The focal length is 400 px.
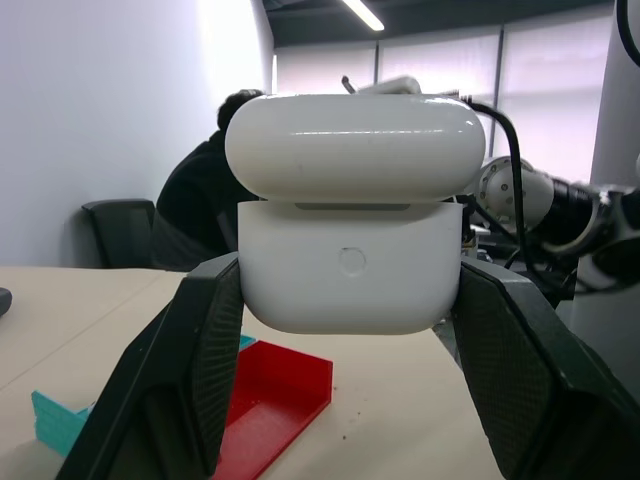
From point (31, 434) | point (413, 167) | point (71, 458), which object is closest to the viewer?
point (71, 458)

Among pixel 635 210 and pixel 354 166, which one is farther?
pixel 635 210

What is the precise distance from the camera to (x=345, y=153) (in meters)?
0.075

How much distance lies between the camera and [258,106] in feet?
0.259

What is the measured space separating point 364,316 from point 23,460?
11.30 inches

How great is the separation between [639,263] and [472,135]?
0.325 m

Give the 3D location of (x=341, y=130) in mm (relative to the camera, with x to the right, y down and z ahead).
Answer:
(4, -21, 75)

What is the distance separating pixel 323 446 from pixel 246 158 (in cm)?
25.7

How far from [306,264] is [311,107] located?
1.30 inches

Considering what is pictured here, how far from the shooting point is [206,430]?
0.219 ft

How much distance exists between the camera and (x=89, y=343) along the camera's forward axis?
44.1 centimetres

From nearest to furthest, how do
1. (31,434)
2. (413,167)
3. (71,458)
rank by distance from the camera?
(71,458)
(413,167)
(31,434)

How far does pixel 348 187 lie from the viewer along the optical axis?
0.078 metres

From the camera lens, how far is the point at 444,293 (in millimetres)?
86

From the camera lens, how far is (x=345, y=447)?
0.910 feet

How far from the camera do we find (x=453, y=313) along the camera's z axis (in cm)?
9.5

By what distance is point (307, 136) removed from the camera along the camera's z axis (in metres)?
0.075

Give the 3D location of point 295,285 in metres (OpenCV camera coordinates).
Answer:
(-0.005, 0.010, 0.088)

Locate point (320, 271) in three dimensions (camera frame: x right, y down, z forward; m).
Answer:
(0.000, 0.007, 0.087)

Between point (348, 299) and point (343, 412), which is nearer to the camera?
point (348, 299)

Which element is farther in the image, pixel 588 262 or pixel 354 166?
pixel 588 262

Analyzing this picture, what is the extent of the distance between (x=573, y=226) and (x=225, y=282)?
1.055ft

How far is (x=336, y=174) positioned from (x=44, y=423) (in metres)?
0.313
